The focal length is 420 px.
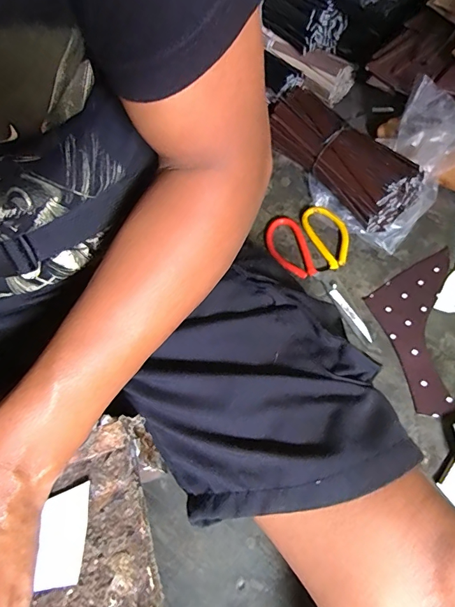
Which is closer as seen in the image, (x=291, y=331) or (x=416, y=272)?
(x=291, y=331)

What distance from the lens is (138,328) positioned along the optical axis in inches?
10.21

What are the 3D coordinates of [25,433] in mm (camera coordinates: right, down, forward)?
(-115, 74, 236)

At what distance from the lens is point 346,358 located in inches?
12.31

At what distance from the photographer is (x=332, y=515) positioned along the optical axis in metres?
0.27

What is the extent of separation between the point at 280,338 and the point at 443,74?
1.499ft

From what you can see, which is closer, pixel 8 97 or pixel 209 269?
pixel 8 97

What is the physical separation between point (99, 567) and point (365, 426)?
200mm

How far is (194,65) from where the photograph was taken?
205mm

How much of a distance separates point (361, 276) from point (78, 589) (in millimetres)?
440

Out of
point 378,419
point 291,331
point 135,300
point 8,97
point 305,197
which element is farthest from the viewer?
point 305,197

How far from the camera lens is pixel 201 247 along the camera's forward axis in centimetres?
26.7

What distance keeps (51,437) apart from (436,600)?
0.25m

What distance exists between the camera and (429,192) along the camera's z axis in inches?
21.87

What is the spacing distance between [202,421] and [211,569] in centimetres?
19.3

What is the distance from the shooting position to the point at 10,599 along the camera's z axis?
228mm

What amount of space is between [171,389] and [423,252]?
0.40 m

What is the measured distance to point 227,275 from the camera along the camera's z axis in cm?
35.3

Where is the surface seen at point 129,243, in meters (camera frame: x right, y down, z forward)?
(-0.062, -0.038, 0.263)

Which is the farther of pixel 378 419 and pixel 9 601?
pixel 378 419

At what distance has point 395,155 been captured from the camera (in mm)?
527

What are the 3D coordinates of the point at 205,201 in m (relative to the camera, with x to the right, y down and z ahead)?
(-0.014, -0.064, 0.263)

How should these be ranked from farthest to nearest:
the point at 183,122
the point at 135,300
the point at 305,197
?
1. the point at 305,197
2. the point at 135,300
3. the point at 183,122
